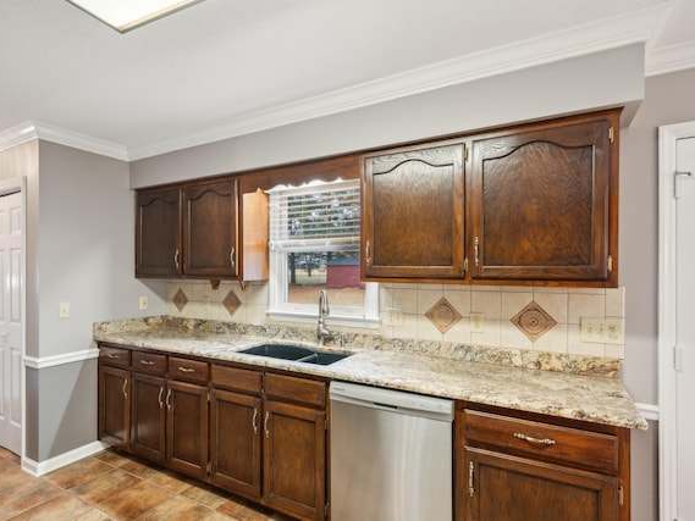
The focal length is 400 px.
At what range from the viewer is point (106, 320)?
3.23 meters

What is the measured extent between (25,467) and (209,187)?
244cm

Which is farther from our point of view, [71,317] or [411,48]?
[71,317]

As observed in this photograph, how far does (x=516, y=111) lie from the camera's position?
75.8 inches

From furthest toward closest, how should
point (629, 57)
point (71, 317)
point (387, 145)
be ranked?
point (71, 317) > point (387, 145) > point (629, 57)

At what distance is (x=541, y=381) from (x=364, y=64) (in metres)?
1.78

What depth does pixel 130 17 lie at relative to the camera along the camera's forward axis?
56.8 inches

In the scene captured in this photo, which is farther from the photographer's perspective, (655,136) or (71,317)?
(71,317)

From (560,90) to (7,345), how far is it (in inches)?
163

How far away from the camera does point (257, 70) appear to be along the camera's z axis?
2.06 metres

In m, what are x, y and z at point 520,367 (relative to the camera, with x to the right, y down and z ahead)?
(0.93, 0.58, 2.20)

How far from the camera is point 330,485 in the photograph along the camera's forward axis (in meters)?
2.08

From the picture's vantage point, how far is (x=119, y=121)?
2753mm

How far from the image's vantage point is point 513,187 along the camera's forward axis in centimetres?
196

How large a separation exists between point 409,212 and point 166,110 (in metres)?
1.72

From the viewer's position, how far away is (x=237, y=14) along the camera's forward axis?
1.59 metres

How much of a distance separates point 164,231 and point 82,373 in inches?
50.0

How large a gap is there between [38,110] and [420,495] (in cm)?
318

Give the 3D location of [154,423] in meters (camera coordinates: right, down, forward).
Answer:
(-1.37, 1.16, 2.81)

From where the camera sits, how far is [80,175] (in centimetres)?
307

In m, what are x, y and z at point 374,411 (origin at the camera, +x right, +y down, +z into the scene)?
(0.13, 0.73, 1.95)

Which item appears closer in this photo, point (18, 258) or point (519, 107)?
point (519, 107)

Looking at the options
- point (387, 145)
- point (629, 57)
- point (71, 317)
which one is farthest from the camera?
point (71, 317)
